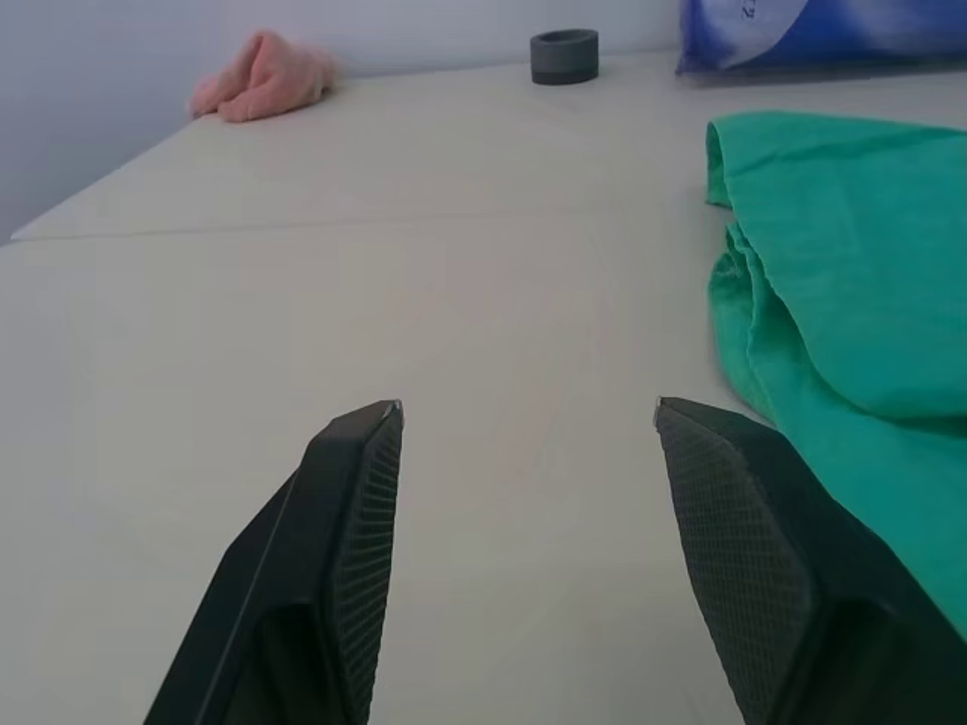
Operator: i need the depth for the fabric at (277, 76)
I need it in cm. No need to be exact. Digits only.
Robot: 54
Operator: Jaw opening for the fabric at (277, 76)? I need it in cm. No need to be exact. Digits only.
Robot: 7
